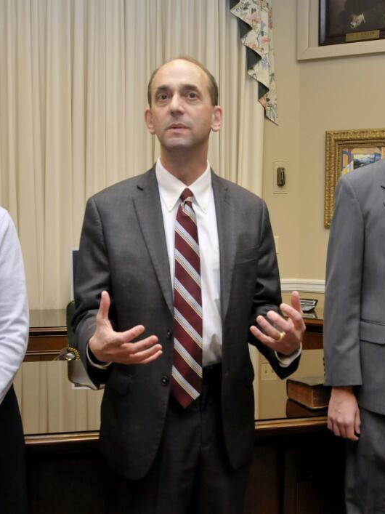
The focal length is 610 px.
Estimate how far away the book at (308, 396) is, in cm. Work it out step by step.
Endpoints: (285, 392), (330, 392)
Actual size ≈ 14.1 cm
Size in pixels = 330 - 285 = 45 px
Depth = focal length · actual size / size in pixels = 610 · 14.1 / 45 = 191.1 cm
